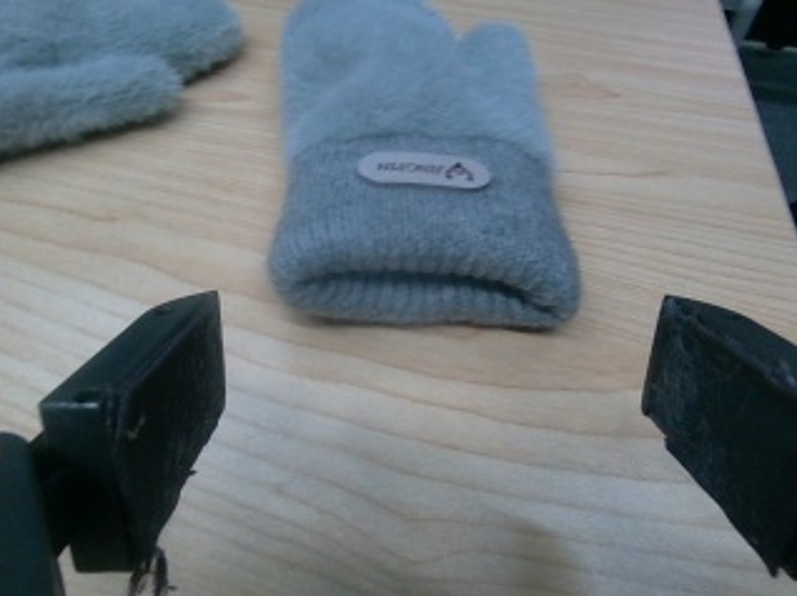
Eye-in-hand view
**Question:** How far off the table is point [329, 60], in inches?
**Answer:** 1.2

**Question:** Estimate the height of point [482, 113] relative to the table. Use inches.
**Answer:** 1.2

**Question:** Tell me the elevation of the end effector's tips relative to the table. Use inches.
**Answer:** 1.4

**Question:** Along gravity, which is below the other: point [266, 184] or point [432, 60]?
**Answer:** point [266, 184]

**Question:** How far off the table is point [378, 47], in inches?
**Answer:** 1.5

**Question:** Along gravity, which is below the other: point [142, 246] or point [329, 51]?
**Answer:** point [142, 246]

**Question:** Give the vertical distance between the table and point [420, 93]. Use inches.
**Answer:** 1.4

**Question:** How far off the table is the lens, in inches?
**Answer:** 4.8

